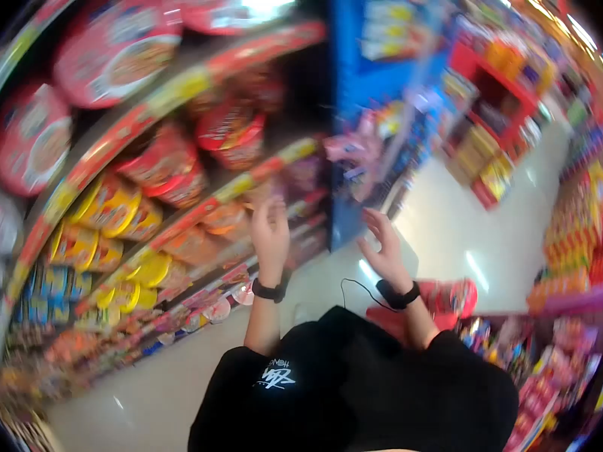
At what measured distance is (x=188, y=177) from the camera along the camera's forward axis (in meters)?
0.388

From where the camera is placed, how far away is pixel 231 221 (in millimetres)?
610

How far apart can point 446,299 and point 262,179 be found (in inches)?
30.54

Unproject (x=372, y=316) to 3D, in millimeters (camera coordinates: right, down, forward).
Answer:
(475, 598, 1406)

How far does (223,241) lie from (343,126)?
0.481 meters

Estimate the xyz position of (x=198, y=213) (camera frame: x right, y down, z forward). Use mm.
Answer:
(-230, -29, 480)

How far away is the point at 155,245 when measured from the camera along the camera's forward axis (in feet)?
1.504

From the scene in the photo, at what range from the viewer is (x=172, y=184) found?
373 millimetres

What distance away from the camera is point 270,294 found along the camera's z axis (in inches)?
15.24

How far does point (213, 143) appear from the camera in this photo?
37.9 cm

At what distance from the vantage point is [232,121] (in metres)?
0.397

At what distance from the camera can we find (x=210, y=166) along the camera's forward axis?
1.694 ft

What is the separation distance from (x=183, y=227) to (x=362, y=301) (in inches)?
46.83

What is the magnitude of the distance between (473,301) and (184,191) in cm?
94.7

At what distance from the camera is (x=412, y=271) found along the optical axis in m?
1.367

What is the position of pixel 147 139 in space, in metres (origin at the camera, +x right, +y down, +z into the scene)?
(-0.220, -0.126, 0.262)
